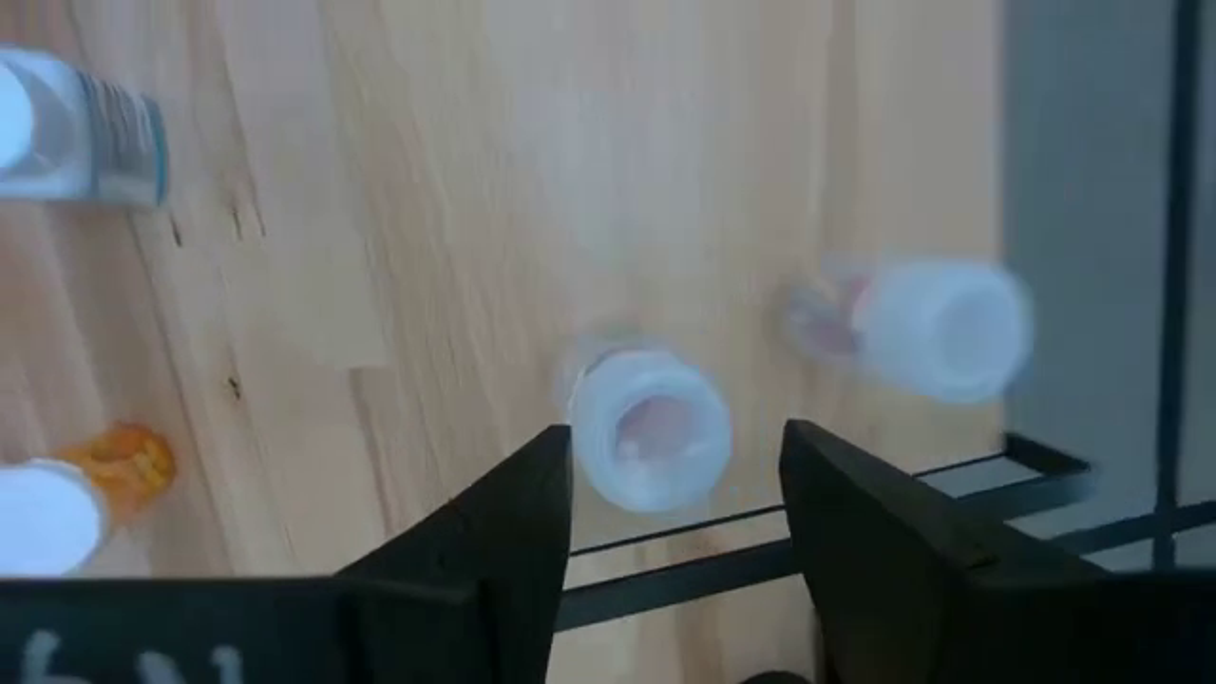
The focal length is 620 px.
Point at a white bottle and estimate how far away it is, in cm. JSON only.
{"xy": [82, 126], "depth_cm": 21.5}
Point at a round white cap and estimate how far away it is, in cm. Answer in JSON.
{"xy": [14, 95], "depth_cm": 19.3}
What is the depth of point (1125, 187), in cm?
113.4
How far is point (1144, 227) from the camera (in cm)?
115.6
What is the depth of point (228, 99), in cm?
27.8
